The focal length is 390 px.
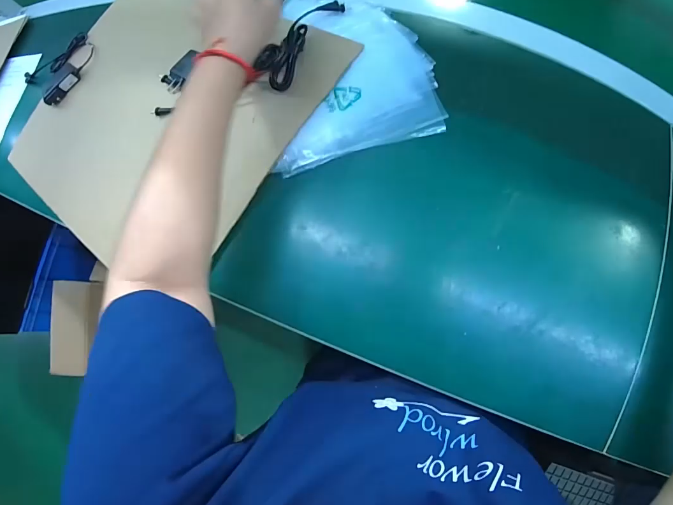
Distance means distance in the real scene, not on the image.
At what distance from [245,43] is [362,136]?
0.15 metres

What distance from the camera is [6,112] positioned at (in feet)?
1.76

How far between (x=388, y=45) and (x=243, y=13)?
18.4 centimetres

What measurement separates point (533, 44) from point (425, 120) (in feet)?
0.65

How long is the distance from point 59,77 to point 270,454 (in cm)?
64.9

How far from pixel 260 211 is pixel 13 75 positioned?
0.69 m

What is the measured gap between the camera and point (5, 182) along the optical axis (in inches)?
19.94

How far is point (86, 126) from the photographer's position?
48.6 centimetres

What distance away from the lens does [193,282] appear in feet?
0.95

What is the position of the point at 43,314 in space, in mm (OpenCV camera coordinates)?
(-963, 190, 1018)

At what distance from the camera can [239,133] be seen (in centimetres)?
41.6

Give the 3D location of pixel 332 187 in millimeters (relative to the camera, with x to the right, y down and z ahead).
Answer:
(-4, -65, 391)

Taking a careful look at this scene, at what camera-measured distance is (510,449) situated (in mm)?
264

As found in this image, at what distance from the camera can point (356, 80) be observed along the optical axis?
0.41m

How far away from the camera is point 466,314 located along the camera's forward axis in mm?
356

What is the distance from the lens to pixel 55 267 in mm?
1038

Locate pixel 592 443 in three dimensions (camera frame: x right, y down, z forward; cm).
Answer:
(28.0, 18.8, 31.2)
